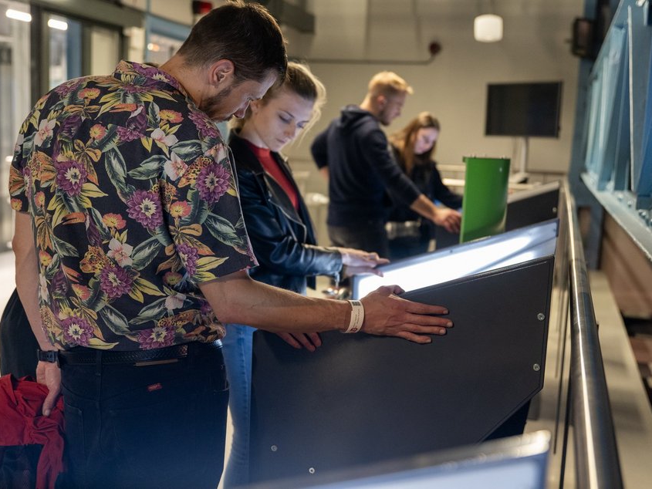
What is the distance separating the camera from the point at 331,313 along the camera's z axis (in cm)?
121

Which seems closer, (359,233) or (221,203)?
(221,203)

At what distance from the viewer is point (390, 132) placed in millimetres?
8866

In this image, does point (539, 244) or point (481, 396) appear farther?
point (539, 244)

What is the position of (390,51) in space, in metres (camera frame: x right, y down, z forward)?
(0.83, -2.48, 8.85)

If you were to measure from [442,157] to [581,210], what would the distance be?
71.5 inches

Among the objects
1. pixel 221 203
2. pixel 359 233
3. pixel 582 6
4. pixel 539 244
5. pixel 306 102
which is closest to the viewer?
pixel 221 203

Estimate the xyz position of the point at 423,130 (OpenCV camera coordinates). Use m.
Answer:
(0.54, -0.62, 3.76)

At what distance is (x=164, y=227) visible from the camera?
1.12 meters

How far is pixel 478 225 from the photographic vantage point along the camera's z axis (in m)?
2.02

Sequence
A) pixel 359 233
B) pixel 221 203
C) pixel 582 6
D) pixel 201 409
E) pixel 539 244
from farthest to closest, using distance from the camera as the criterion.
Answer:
pixel 582 6 > pixel 359 233 > pixel 539 244 > pixel 201 409 > pixel 221 203

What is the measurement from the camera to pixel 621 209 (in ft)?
8.55

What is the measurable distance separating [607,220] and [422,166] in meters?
3.87

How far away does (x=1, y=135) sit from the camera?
220 inches

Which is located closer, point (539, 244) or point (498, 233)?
point (539, 244)

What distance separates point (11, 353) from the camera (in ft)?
5.12

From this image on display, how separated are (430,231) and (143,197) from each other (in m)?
2.76

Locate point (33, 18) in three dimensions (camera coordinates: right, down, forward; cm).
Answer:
(-224, -173, 527)

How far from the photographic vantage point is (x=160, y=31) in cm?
632

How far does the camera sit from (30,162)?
1.22 meters

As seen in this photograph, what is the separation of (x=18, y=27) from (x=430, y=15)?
514 cm

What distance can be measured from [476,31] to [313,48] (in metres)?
2.69

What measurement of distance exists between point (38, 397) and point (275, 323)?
57 centimetres
